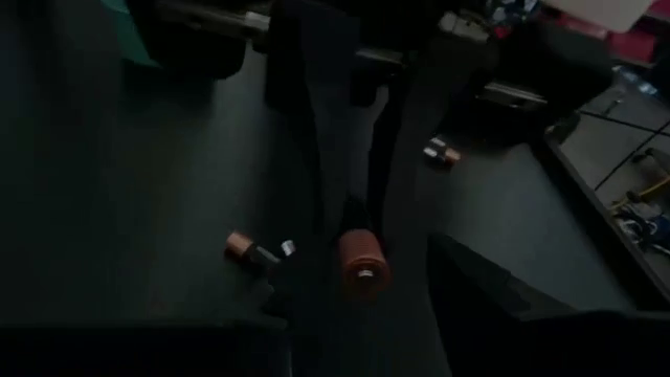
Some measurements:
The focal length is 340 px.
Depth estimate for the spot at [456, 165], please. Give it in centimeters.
41.2

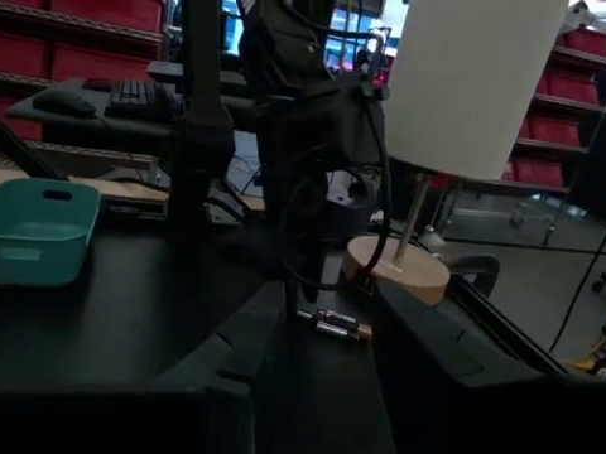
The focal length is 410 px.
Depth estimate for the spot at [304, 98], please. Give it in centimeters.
35.4

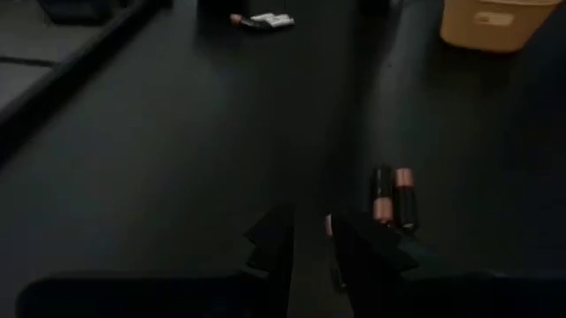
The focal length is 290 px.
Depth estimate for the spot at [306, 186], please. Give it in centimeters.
23.8

